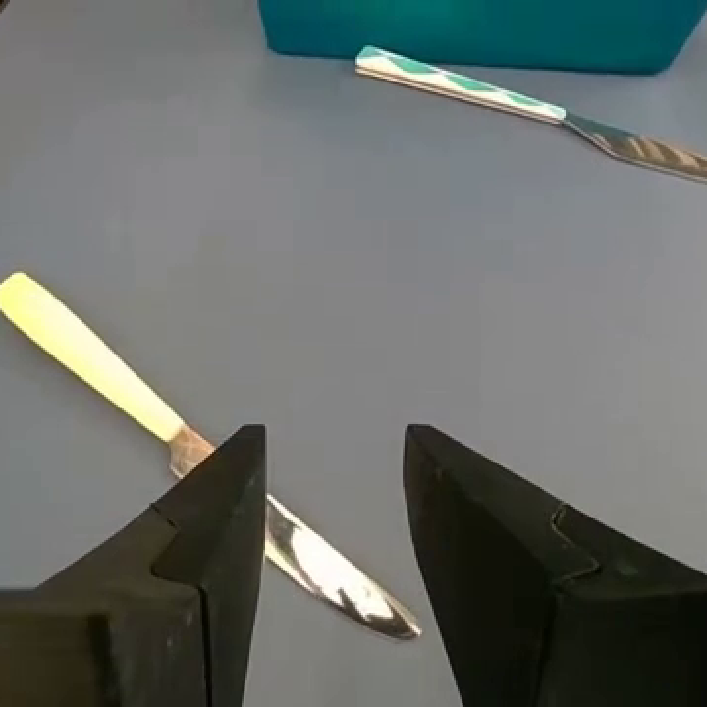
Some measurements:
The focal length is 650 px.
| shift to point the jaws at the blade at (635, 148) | Right by 16.5 cm / up by 3.9 cm. |
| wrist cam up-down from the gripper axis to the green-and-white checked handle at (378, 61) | Up by 8.2 cm. |
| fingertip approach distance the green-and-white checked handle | 30.6 cm. |
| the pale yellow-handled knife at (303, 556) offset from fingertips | Left by 0.6 cm / down by 8.3 cm / forward by 8.0 cm. |
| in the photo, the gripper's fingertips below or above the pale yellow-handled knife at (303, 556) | Above. |
